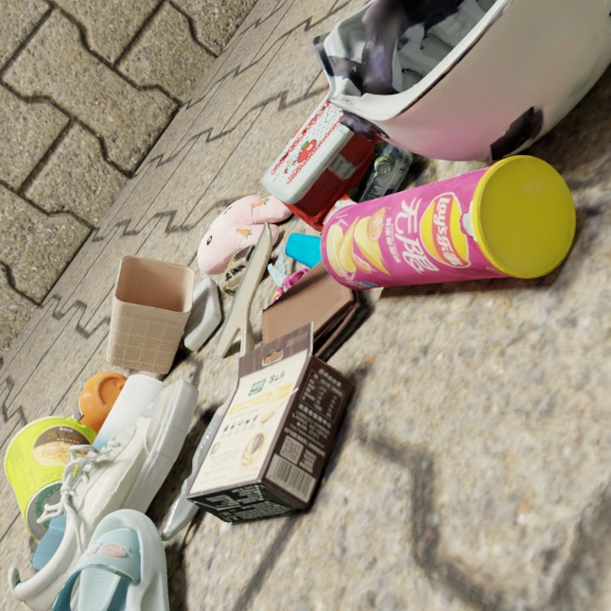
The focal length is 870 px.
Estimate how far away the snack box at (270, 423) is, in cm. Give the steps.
Opposite edges: (309, 325), (233, 522)
Physical size parallel to the image plane ≈ 15.6 cm
Size in the image = √((309 − 233)² + (522 − 325)²) = 211 px
Depth = focal length × physical size ÷ size in the image = 870 × 15.6 ÷ 211 = 64.3 cm
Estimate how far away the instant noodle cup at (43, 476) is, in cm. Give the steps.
Opposite edges: (86, 425), (29, 533)
Physical size parallel to the image plane ≈ 13.5 cm
Size in the image = √((86 − 29)² + (533 − 425)²) = 122 px
Depth = focal length × physical size ÷ size in the image = 870 × 13.5 ÷ 122 = 96.3 cm
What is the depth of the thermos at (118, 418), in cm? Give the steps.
Opposite edges: (149, 375), (39, 570)
Physical size parallel to the image plane ≈ 22.5 cm
Size in the image = √((149 − 39)² + (570 − 375)²) = 224 px
Depth = focal length × physical size ÷ size in the image = 870 × 22.5 ÷ 224 = 87.4 cm
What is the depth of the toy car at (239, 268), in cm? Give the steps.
Opposite edges: (251, 247), (228, 295)
Physical size parallel to the image plane ≈ 6.1 cm
Size in the image = √((251 − 228)² + (295 − 247)²) = 53 px
Depth = focal length × physical size ÷ size in the image = 870 × 6.1 ÷ 53 = 100.1 cm
